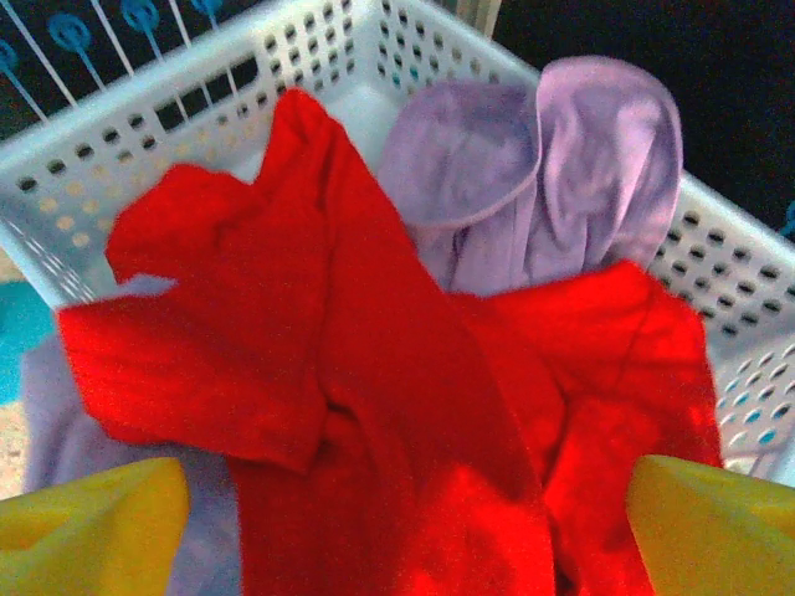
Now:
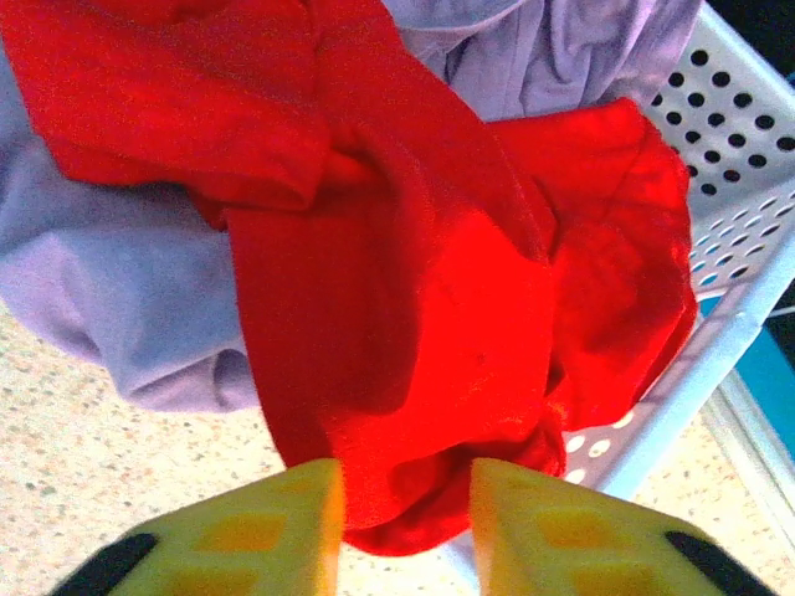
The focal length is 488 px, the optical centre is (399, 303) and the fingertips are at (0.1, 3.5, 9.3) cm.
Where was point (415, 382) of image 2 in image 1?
out of view
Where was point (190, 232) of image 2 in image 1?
[212, 487]
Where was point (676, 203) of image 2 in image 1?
[692, 354]
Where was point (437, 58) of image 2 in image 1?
[442, 247]
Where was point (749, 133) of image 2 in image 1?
[756, 281]
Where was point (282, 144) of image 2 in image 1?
[275, 421]
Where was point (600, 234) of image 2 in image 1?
[610, 411]
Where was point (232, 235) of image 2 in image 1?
[242, 505]
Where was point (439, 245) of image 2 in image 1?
[420, 518]
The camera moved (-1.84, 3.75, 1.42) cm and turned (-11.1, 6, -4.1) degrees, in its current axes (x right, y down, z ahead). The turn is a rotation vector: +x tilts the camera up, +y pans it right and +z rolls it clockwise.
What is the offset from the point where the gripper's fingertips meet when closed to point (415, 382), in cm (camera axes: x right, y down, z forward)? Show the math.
Match in image 1: out of view, so can't triangulate
Depth by eye ≈ 9.8 cm
Right of the camera = (x − centre x) × depth / focal length = (415 − 399) × 9.8 / 488 = 0.3 cm
Down from the camera = (y − centre y) × depth / focal length = (382 − 303) × 9.8 / 488 = 1.6 cm
Offset = (right, down, depth) − fingertips = (0.3, 1.6, 9.8) − (0.1, 3.5, 9.3) = (0.2, -1.9, 0.5) cm
If I closed now, would that point be between the fingertips? maybe
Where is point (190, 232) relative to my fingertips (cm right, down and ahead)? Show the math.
Match in image 1: (212, 487)
Lens distortion: small
With the camera's turn undone = (212, 487) rotated by (11.1, -6, 4.1) degrees = (152, 376)
Parallax in y = 376 − 232 = 144 px
Pixels from centre = 376 − 303 = 73 px
Depth = (focal length × move down − pixels from centre × move ahead) / parallax = (488 × 3.75 − 73 × 1.42) / 144 = (1830 − 103.66) / 144 = 1726.34 / 144 = 12.0 cm
Right of the camera = (x − centre x) × depth / focal length = (190 − 399) × 12.0 / 488 = -5.1 cm
Down from the camera = (y − centre y) × depth / focal length = (232 − 303) × 12.0 / 488 = -1.7 cm
Offset = (right, down, depth) − fingertips = (-5.1, -1.7, 12.0) − (0.1, 3.5, 9.3) = (-5.2, -5.2, 2.7) cm
If I closed now, would that point be between the fingertips? no
